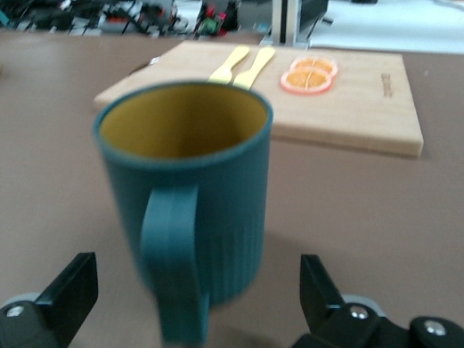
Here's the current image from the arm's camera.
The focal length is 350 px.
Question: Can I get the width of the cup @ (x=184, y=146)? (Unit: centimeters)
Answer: 6.7 centimeters

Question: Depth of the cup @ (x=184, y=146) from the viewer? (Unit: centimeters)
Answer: 20.0 centimeters

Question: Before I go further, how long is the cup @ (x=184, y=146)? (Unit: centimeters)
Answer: 11.7 centimeters

